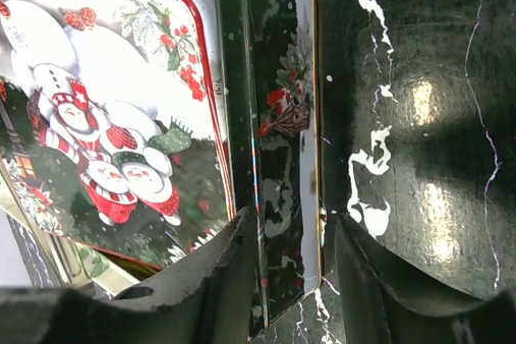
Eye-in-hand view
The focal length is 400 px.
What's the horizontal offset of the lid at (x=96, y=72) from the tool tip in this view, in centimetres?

Left: 8.4cm

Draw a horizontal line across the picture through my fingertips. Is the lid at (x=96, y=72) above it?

Yes

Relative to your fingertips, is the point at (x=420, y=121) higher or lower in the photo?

Higher

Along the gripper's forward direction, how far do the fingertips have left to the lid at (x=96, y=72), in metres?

0.058m

